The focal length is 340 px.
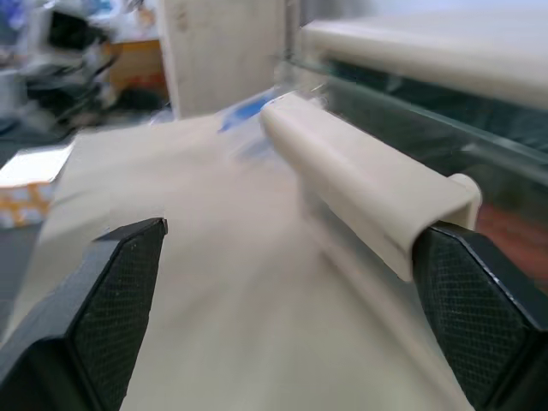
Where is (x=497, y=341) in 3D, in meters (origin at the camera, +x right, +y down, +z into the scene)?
(0.042, 0.025, 0.062)

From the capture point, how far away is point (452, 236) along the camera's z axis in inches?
3.00

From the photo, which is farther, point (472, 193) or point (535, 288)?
point (472, 193)

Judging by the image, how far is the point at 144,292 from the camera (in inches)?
3.25

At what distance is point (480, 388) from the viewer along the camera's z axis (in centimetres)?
6.6

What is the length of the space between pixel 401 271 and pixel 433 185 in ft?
0.09

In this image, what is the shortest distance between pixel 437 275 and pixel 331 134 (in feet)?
0.25

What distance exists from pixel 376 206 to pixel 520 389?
5.2 cm

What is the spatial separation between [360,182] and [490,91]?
0.228 feet

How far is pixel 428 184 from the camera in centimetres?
9.8

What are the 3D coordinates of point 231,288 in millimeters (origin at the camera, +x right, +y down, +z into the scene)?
(-31, 71, 287)

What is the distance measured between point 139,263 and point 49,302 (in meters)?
0.02

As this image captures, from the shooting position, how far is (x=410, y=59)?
0.505ft

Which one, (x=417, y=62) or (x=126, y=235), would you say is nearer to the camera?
(x=126, y=235)

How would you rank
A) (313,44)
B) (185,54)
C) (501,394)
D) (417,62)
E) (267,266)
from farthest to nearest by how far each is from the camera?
(185,54) > (267,266) > (313,44) > (417,62) > (501,394)

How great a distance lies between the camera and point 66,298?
0.198ft

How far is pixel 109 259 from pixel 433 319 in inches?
3.04

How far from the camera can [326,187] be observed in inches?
5.05

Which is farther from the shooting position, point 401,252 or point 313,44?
point 313,44

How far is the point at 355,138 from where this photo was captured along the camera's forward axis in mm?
134

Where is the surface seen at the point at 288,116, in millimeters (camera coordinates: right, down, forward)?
(10, -43, 164)

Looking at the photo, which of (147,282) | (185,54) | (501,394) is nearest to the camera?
(501,394)

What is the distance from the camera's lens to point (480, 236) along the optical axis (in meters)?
0.07
